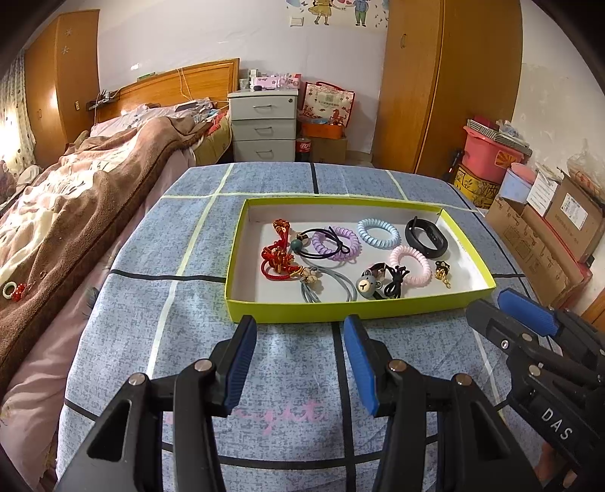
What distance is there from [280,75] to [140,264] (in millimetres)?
1589

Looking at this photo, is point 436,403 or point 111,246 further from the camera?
point 111,246

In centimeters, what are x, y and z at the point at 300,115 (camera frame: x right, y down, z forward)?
(1.3, -99.5, 137.0)

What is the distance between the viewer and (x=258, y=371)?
0.536 ft

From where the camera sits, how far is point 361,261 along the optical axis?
246 millimetres

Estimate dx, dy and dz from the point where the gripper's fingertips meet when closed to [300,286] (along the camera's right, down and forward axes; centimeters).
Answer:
(0.2, -1.0, 8.9)

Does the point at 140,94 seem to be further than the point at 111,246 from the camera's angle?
Yes

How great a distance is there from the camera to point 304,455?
11.6 centimetres

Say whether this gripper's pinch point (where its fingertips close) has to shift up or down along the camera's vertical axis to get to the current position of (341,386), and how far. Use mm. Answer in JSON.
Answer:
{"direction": "down", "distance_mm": 59}

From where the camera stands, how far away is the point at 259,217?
28.4cm

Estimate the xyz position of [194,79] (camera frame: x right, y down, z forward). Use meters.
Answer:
(-0.761, -1.314, 1.178)

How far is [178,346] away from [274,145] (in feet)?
4.408

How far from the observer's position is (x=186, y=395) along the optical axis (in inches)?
2.29

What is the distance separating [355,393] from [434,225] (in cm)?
24.0

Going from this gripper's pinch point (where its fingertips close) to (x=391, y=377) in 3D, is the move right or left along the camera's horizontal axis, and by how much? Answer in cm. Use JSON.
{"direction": "right", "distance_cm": 3.3}

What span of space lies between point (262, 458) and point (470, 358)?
0.201 meters

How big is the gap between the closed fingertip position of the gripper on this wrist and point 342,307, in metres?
0.056

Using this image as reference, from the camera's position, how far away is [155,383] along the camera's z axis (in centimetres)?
6.7

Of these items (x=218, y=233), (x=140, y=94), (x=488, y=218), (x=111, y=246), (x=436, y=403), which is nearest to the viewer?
(x=436, y=403)

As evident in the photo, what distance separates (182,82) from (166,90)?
0.497ft

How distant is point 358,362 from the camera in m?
0.089

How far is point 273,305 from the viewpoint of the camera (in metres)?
0.168

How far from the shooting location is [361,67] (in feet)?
3.978

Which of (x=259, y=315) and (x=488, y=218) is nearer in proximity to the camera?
(x=259, y=315)

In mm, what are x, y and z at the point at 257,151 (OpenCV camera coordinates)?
(-251, -666, 1291)

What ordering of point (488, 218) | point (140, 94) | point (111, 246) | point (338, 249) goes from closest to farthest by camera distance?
point (338, 249)
point (111, 246)
point (488, 218)
point (140, 94)

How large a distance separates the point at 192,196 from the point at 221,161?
3.300 feet
